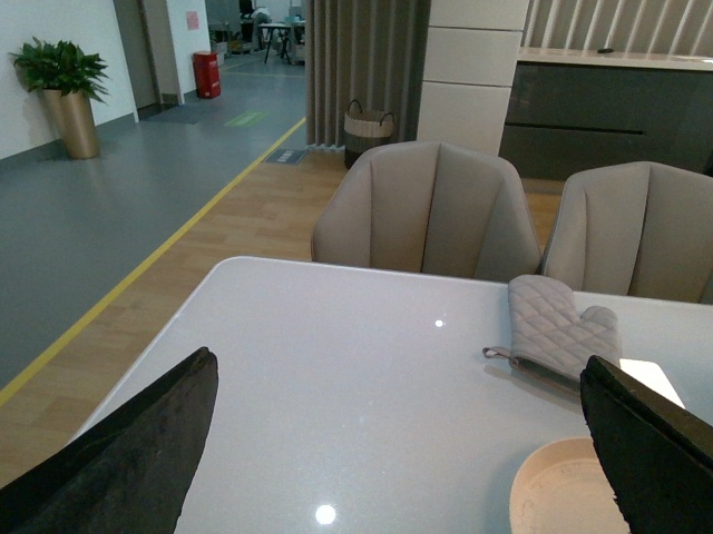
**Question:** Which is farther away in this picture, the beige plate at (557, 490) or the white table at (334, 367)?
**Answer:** The white table

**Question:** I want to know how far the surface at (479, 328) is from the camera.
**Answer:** 69 cm

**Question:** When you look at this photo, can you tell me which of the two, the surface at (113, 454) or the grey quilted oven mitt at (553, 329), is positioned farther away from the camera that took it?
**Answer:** The grey quilted oven mitt at (553, 329)

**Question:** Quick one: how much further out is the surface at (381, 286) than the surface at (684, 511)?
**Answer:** 74 cm

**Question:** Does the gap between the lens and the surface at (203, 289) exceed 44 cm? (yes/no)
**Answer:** Yes

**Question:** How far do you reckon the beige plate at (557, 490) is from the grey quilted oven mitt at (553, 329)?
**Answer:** 25 cm

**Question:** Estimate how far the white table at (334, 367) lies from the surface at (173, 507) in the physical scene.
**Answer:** 53 cm

